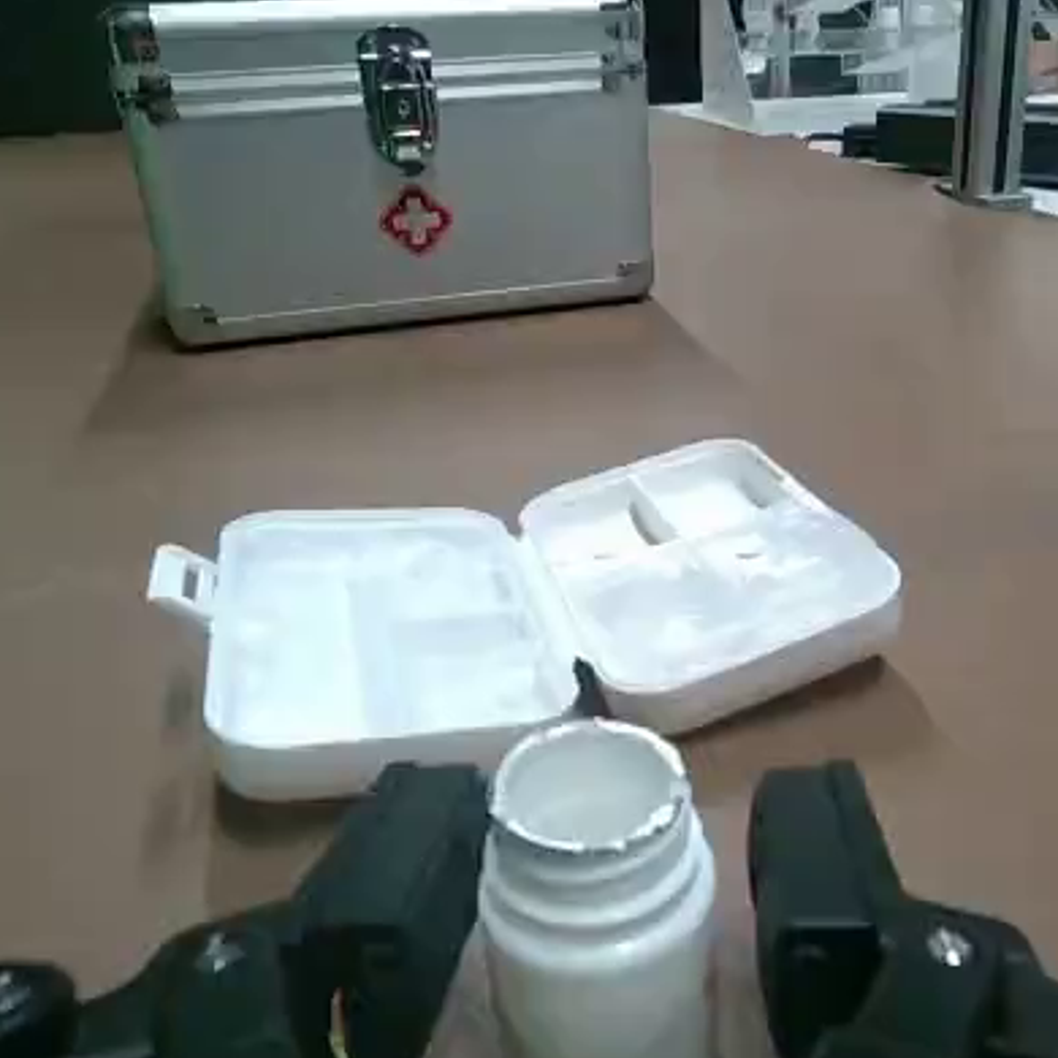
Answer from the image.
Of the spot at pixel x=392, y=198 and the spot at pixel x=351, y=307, the spot at pixel x=392, y=198 is higher.
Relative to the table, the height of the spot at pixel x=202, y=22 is 15 centimeters.
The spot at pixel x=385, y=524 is 2 centimeters above the table.
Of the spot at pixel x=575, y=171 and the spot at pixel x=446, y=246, the spot at pixel x=446, y=246 is lower.
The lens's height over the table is 15 centimeters.
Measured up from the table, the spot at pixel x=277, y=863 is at 0 centimeters.
